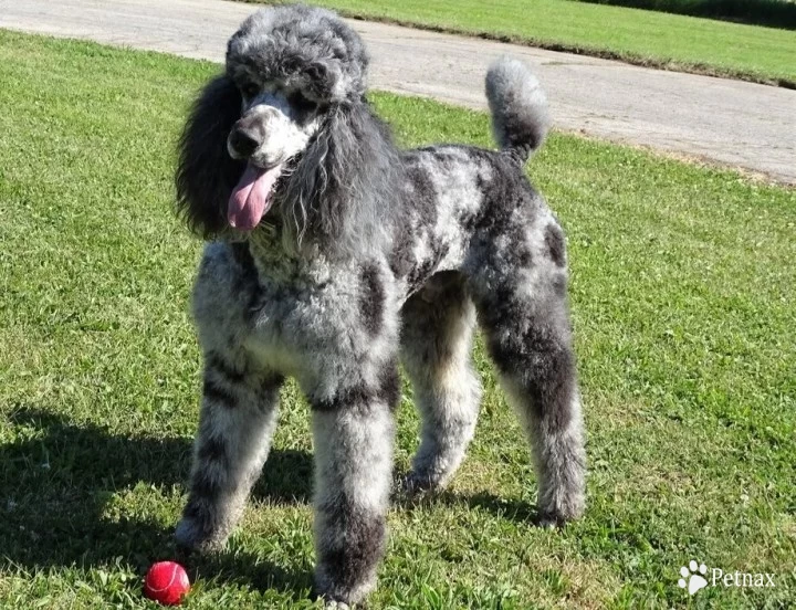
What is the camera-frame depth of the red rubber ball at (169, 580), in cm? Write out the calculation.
Edges: (143, 583), (190, 584)
True span parallel to the image plane: about 17.1 cm
Span in pixels = sqrt((190 - 143)^2 + (584 - 583)^2) = 47 px
Focal length: about 980 px
Distance from the camera = focal length * true span / span in pixels = 980 * 17.1 / 47 = 356.6 cm
